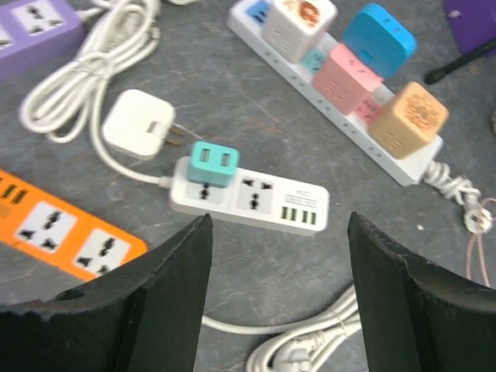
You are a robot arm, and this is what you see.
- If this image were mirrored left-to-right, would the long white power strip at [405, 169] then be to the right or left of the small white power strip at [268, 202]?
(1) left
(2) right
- (1)
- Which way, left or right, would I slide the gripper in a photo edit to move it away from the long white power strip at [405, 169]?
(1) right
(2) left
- (2)
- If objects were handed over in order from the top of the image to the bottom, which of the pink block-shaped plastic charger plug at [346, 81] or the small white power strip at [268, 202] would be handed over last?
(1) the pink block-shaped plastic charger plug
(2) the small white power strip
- (2)
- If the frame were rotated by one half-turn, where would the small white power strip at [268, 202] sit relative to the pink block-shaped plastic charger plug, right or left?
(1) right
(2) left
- (1)
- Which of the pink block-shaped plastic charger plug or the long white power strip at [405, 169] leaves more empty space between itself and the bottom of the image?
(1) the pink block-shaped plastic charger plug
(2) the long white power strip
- (1)
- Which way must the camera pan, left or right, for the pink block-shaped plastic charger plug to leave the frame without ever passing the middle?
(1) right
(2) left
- (2)
